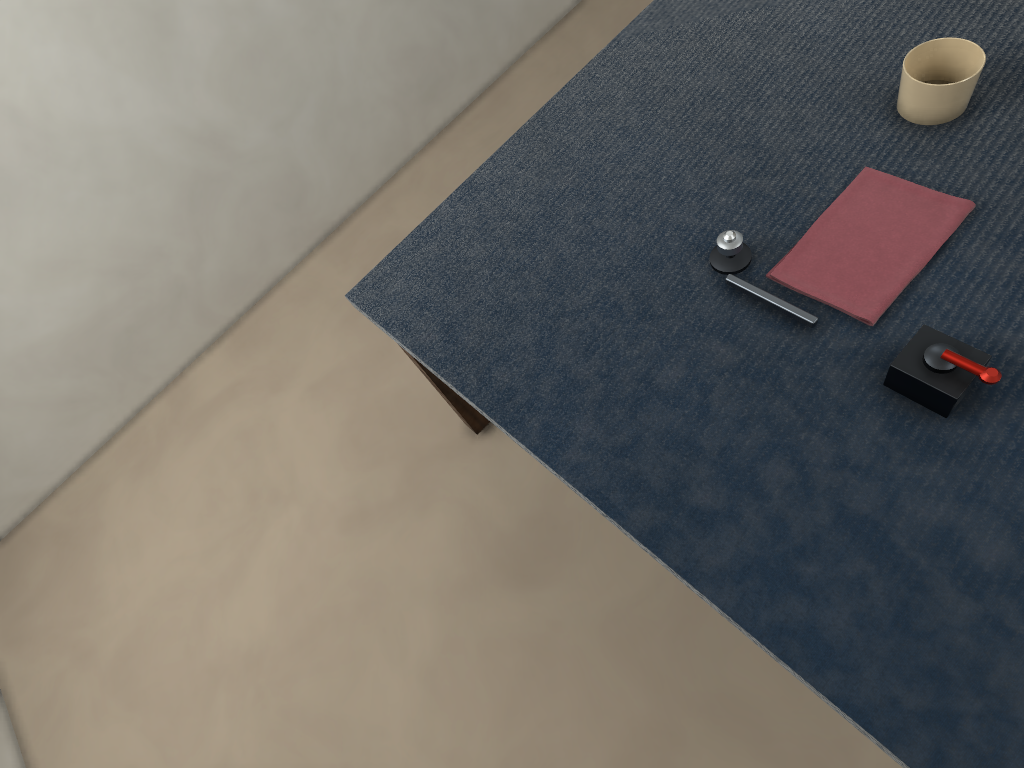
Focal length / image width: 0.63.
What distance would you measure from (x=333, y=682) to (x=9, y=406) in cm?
151.3

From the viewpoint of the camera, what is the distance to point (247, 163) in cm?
237.8

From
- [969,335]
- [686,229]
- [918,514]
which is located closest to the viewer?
[918,514]

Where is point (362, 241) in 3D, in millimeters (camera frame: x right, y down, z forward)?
(-616, -587, 2690)

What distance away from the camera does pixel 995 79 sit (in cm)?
126.2

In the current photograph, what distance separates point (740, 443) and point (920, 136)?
2.380 ft

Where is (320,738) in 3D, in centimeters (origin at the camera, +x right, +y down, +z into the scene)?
(-51.8, 96.0, 176.8)

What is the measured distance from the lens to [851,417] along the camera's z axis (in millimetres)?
1037

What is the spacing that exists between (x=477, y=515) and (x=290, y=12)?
1790 mm

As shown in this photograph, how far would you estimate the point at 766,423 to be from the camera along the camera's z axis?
1.073 metres

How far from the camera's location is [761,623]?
3.069 feet

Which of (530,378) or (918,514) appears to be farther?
(530,378)

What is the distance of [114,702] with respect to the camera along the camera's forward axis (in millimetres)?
2010

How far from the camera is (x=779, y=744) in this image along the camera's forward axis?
145.5 centimetres

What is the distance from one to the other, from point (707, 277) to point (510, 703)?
1164mm

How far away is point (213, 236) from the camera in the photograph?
2.435m

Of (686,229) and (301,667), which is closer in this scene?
(686,229)

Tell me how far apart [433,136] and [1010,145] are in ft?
7.223

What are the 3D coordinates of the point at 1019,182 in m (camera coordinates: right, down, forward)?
(0.889, -0.353, 1.143)

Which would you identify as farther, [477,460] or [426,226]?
[477,460]

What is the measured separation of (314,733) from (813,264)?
1.702 metres

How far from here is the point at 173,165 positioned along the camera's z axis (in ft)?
7.254

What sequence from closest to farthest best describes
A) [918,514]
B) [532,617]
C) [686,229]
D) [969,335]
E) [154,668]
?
[918,514] < [969,335] < [686,229] < [532,617] < [154,668]
